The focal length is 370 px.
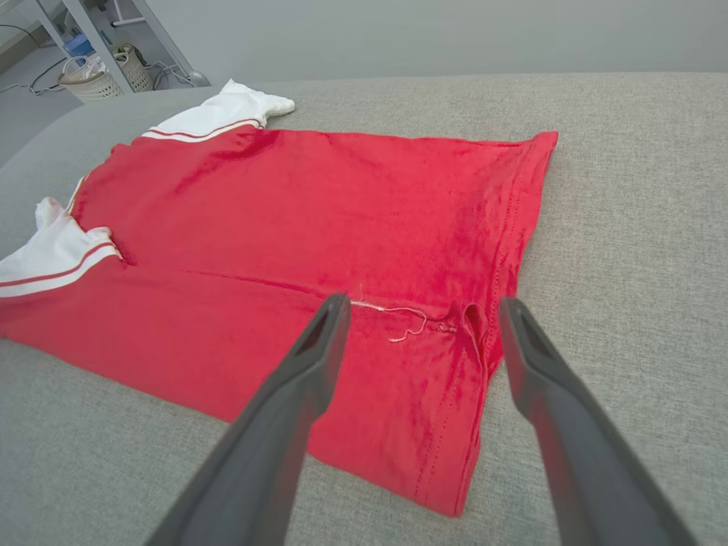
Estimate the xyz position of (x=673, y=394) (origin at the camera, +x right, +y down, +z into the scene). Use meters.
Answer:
(0.144, 0.057, 0.155)

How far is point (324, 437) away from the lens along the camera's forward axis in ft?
0.634

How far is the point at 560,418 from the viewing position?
6.7cm

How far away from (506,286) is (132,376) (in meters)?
0.244

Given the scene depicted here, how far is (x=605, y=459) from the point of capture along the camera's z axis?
2.30 inches

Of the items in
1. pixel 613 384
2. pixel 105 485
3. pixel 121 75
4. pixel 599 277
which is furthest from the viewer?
pixel 121 75

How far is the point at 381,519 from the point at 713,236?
236 mm

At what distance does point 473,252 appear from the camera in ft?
0.689

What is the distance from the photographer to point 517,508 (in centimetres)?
15.7

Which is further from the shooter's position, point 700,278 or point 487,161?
point 487,161

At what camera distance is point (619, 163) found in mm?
233

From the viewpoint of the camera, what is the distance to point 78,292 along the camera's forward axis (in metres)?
0.317

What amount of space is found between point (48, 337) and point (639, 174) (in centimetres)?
44.1

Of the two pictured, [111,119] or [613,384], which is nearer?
[613,384]

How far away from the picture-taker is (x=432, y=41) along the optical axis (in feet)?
1.733

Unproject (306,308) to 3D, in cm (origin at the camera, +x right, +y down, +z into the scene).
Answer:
(-3.5, 2.2, 23.8)

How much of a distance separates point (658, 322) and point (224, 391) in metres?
0.241

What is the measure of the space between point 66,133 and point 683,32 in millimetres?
796

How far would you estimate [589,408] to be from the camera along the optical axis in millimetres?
67

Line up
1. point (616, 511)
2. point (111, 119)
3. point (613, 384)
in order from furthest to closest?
1. point (111, 119)
2. point (613, 384)
3. point (616, 511)

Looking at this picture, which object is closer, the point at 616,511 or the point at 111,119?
the point at 616,511

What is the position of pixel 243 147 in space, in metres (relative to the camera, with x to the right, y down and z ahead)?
(-0.108, -0.114, 0.351)

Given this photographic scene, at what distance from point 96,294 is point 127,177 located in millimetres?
130
